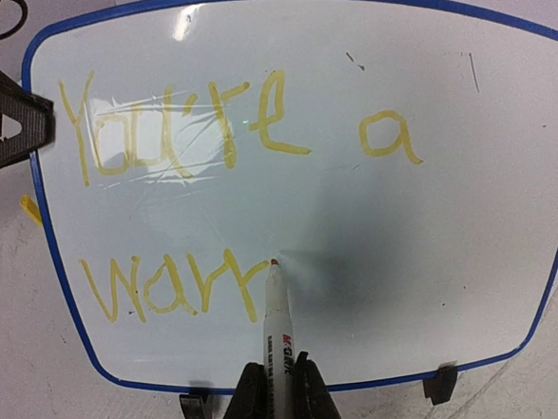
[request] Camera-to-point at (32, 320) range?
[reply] 225 mm
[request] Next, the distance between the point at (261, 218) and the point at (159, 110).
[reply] 64 mm
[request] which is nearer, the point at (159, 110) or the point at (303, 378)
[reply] the point at (303, 378)
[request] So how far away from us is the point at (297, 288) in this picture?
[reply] 157 mm
